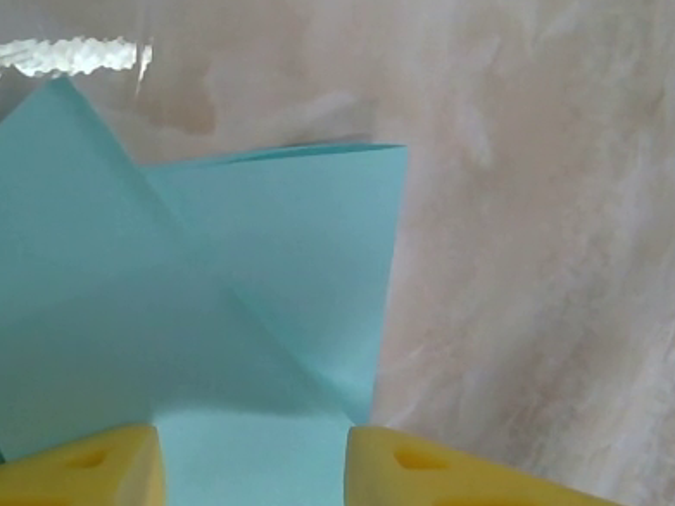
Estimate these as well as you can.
Q: To reach the paper near (x=80, y=315), how far do I go left or right, up or down, forward or back?
A: 19 mm left, then 27 mm up, then 5 mm back
